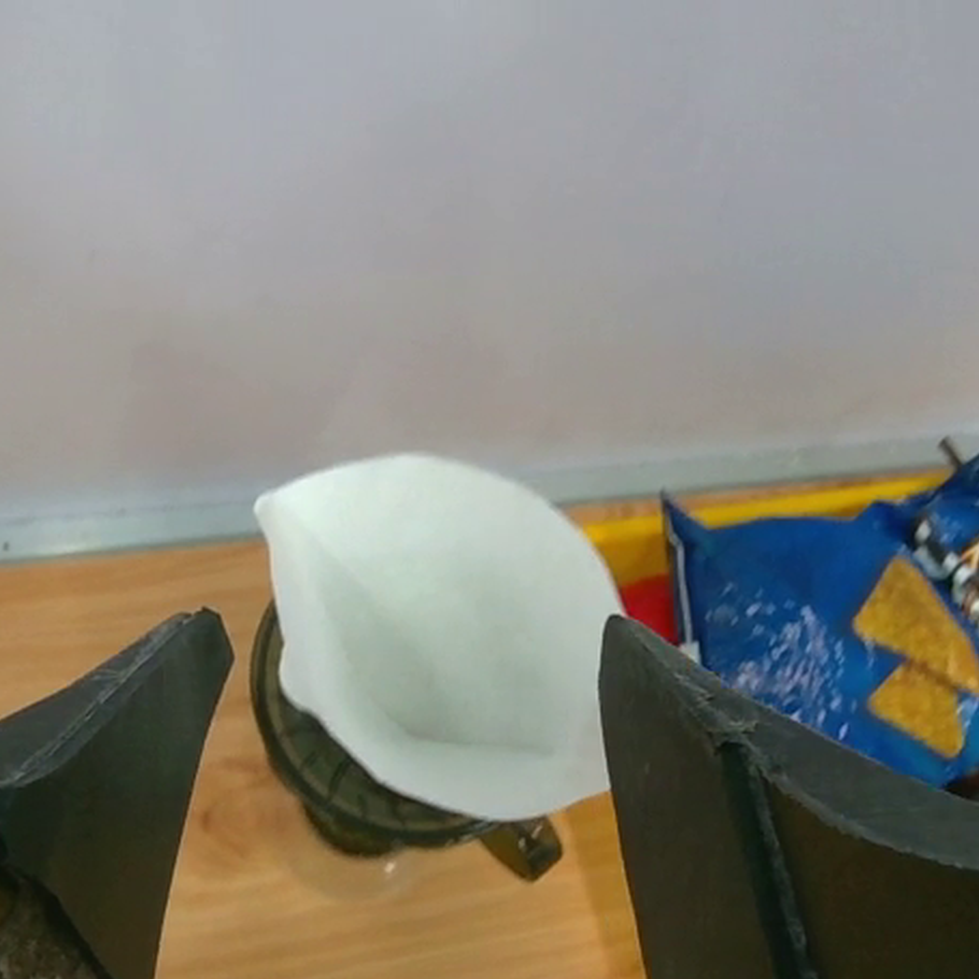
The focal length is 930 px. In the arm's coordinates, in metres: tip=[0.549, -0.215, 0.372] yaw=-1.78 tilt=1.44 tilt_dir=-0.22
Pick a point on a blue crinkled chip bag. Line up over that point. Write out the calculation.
Blue crinkled chip bag: pixel (898, 622)
Where the gripper would land: (308, 935)
Offset right in the picture ≈ 0.262 m
Offset up in the picture ≈ 0.125 m
Picture right, in the arm's axes = (cos(yaw), sin(yaw)) = (cos(-1.78), sin(-1.78)) = (-0.208, -0.978)
Picture up, in the arm's axes = (-sin(yaw), cos(yaw)) = (0.978, -0.208)
Move = offset right × picture right + offset up × picture up = 0.262 × (-0.208, -0.978) + 0.125 × (0.978, -0.208) = (0.068, -0.282) m
Goal = tip + move = (0.549, -0.215) + (0.068, -0.282) = (0.617, -0.497) m
Length of the move = √(0.068² + (-0.282)²) = 0.290 m
Lined up already (within 0.02 m)? 0.290 ≥ 0.02, so no
